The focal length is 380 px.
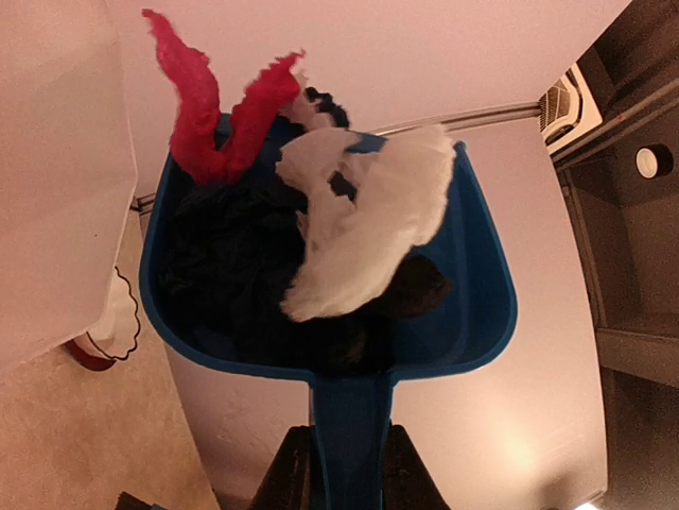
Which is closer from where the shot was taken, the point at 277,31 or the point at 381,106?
the point at 277,31

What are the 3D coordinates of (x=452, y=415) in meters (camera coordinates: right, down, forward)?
(0.242, 0.346, 0.737)

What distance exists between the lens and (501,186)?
2.517ft

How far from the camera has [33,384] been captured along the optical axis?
0.31 m

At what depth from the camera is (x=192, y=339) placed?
0.303 feet

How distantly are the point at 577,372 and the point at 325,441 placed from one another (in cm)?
90.4

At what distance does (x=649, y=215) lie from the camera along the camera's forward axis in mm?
2262

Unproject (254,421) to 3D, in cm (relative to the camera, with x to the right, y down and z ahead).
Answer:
(-18.5, 35.3, 73.6)

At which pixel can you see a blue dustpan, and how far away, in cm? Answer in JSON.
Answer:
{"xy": [483, 308], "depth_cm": 12.5}

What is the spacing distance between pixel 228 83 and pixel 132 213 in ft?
1.29

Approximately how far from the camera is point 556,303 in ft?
2.47

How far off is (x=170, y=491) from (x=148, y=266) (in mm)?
623

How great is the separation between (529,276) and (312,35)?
2.158 ft

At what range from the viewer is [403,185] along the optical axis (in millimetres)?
91

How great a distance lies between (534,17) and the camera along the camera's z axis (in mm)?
418

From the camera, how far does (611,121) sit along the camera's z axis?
1697 millimetres

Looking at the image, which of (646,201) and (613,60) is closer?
(613,60)

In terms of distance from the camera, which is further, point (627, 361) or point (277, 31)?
point (627, 361)
